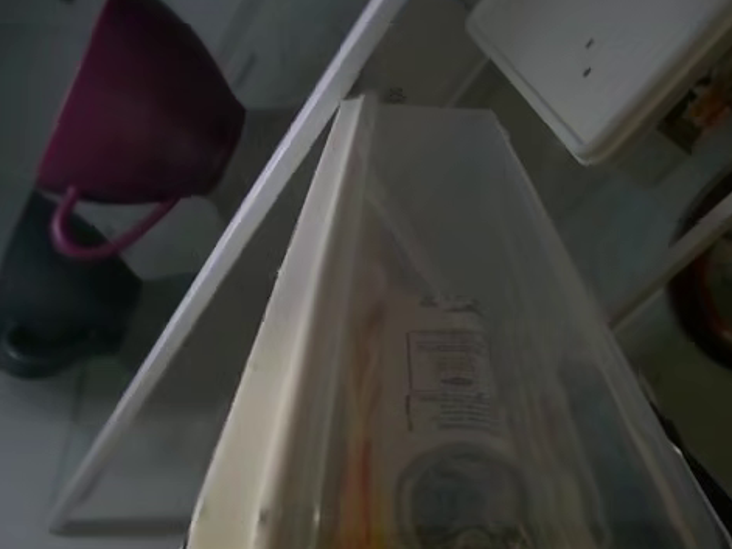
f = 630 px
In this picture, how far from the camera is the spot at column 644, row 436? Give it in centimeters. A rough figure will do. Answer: 7 cm
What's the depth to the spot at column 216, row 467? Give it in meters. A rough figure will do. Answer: 0.07 m
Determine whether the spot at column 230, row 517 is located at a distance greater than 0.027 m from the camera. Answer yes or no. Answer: yes
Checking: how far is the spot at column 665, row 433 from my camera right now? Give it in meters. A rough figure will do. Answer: 0.07 m
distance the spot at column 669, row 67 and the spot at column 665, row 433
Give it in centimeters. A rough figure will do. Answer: 23 cm
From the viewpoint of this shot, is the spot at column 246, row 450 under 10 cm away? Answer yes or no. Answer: yes
